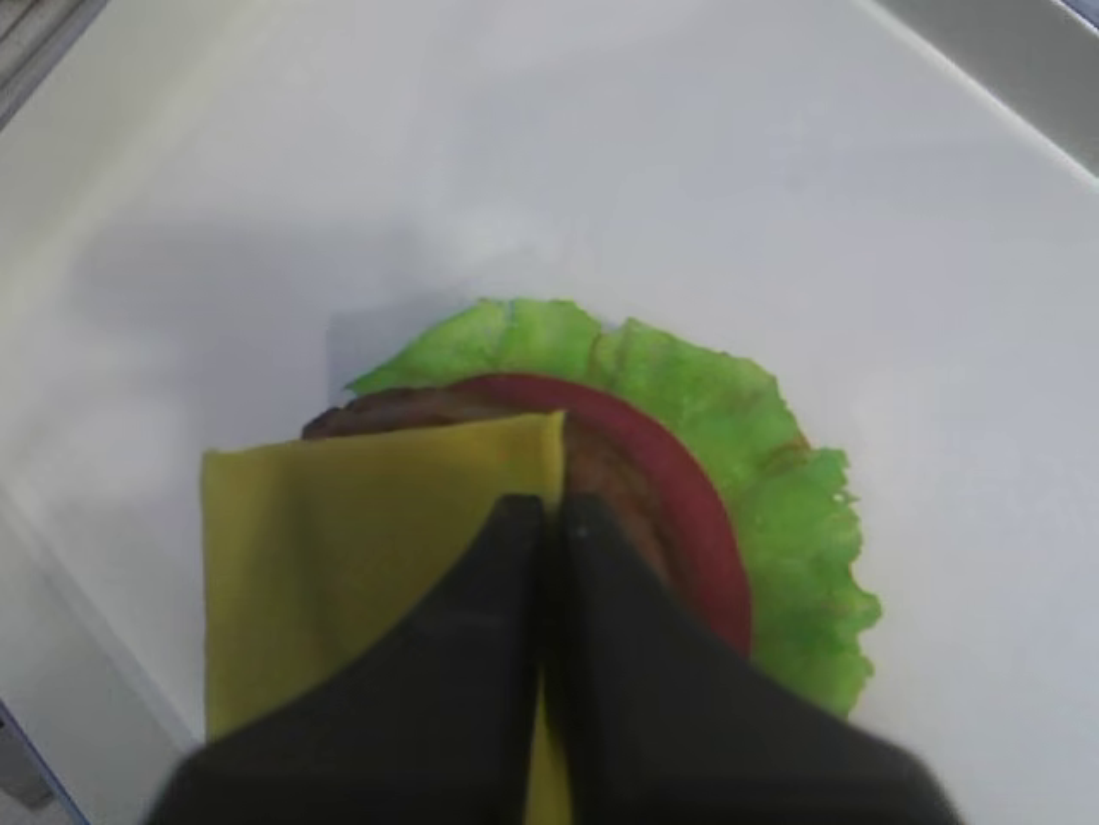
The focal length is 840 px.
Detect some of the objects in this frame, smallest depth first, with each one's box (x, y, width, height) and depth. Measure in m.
brown burger patty: [302, 388, 390, 215], 0.144 m
red tomato slice: [455, 373, 297, 284], 0.147 m
green lettuce leaf: [350, 299, 531, 414], 0.153 m

